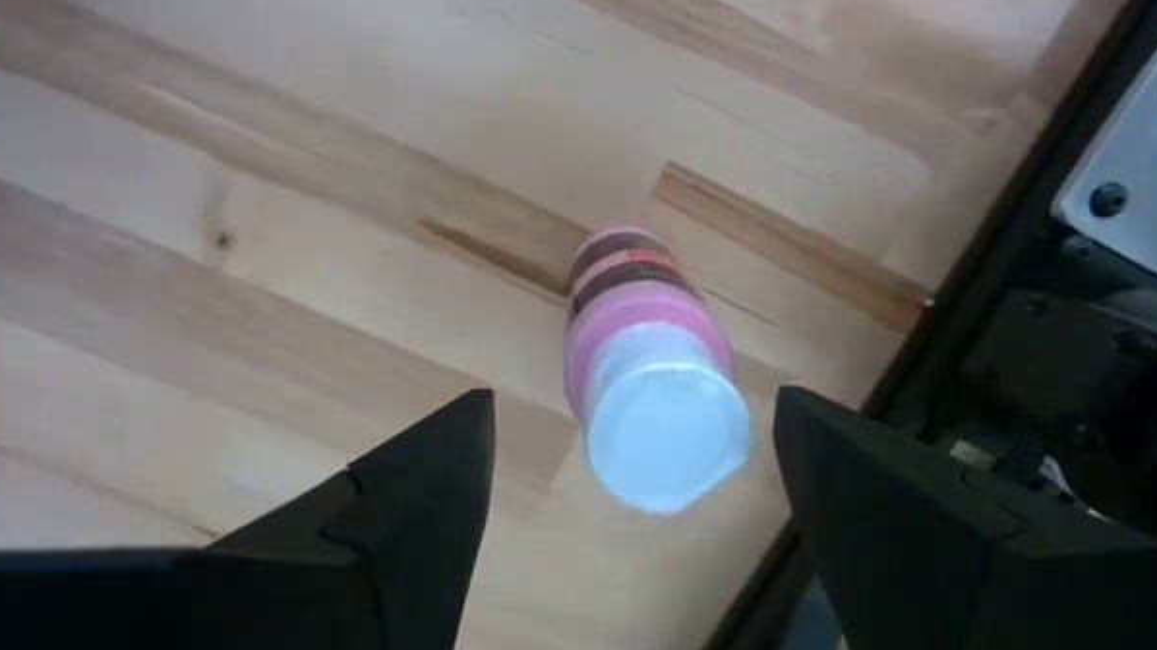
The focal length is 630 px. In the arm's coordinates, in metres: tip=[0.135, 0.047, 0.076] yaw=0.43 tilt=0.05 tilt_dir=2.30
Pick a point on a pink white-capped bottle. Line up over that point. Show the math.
Pink white-capped bottle: at (643, 385)
Where the gripper would land: (653, 419)
Offset right in the image ~ -0.003 m
Offset up in the image ~ 0.011 m
Image right, in the arm's axes = (cos(yaw), sin(yaw)) = (cos(0.43), sin(0.43)) = (0.909, 0.417)
Image up, in the arm's axes = (-sin(yaw), cos(yaw)) = (-0.417, 0.909)
Move = offset right * image right + offset up * image up = -0.003 * (0.909, 0.417) + 0.011 * (-0.417, 0.909) = (-0.007, 0.009) m
Goal = tip + move = (0.135, 0.047) + (-0.007, 0.009) = (0.128, 0.056) m
Length of the move = sqrt((-0.007)**2 + 0.009**2) = 0.011 m
Lined up already (within 0.02 m)? 0.011 < 0.02, so yes
